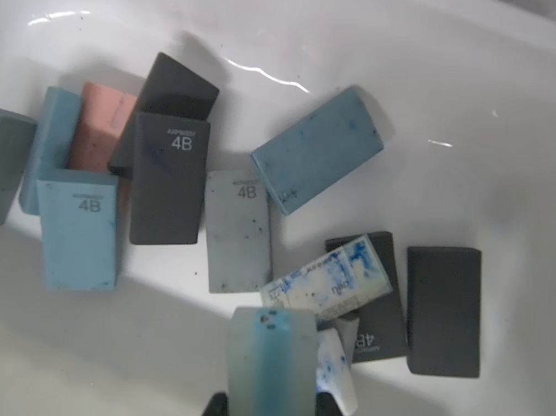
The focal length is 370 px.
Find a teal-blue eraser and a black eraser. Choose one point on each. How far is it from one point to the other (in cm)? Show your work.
Teal-blue eraser: at (50, 153), depth: about 13.8 cm
Black eraser: at (442, 267), depth: about 13.8 cm
Gap in the image plane: about 15.2 cm
Depth gap = 13.8 - 13.8 = 0.0 cm
Straight-line distance = sqrt(gap in the image plane^2 + depth gap^2) = sqrt(15.2^2 + 0.0^2) = 15.2 cm
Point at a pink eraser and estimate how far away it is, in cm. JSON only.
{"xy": [108, 105], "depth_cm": 14.2}
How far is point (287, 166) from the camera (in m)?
0.134
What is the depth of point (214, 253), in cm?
14.1
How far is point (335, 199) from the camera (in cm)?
14.8
